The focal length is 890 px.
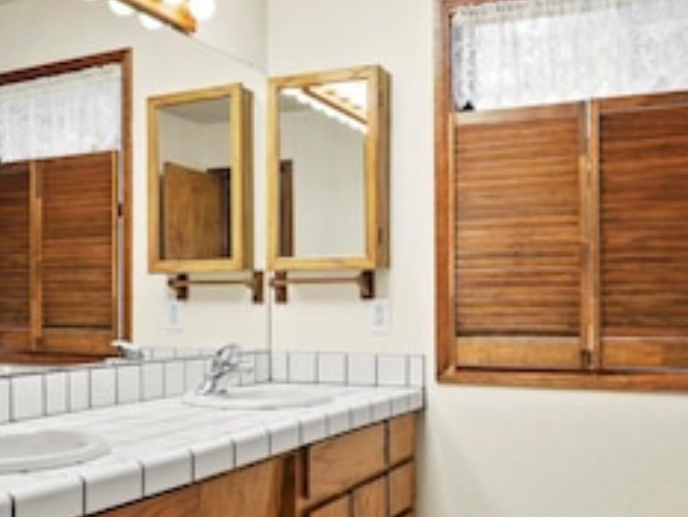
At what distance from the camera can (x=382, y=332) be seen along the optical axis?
10.1 feet

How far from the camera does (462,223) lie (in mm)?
2996

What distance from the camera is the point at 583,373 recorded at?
282 cm

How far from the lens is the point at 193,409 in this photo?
7.94ft

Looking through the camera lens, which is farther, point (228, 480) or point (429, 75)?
point (429, 75)

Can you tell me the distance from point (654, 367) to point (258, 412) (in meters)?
1.23

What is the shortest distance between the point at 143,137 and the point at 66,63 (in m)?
0.36

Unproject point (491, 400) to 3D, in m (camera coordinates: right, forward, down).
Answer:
(0.47, 2.93, 0.47)

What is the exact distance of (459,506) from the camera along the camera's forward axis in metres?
2.94

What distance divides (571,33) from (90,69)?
1490 mm

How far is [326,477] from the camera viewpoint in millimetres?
2295

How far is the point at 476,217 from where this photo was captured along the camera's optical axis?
9.78ft

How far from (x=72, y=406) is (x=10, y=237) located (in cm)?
47

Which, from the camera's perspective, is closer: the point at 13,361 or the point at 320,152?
the point at 13,361

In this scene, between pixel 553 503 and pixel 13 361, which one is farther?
pixel 553 503

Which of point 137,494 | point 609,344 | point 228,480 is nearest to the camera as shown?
point 137,494

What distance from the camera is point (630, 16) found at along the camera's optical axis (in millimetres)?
2878

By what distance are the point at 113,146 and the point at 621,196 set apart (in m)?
1.53

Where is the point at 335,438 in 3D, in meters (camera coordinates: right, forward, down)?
(-0.03, 2.36, 0.49)

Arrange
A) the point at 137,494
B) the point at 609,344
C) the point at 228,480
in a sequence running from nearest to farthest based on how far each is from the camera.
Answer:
1. the point at 137,494
2. the point at 228,480
3. the point at 609,344

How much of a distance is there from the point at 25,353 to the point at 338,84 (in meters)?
1.47

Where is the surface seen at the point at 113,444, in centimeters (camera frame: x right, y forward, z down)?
(-47, 174, 38)

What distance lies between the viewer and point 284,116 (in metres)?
3.20
